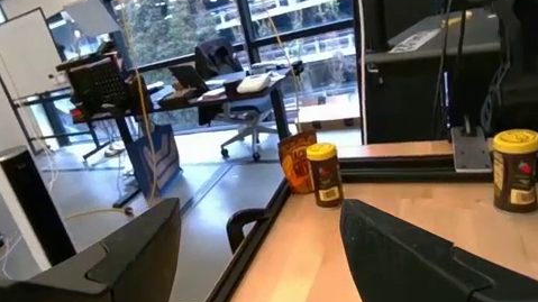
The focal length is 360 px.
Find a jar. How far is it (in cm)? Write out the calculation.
Position in the image: (518, 143)
Edge pixels: (517, 129), (517, 211)
Apparent size = 211 - 129 = 82 px
Actual size ≈ 11.3 cm
Depth = focal length * actual size / apparent size = 360 * 11.3 / 82 = 49.6 cm
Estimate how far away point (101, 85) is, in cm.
235.4
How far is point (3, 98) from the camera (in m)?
4.220
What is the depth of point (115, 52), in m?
2.256
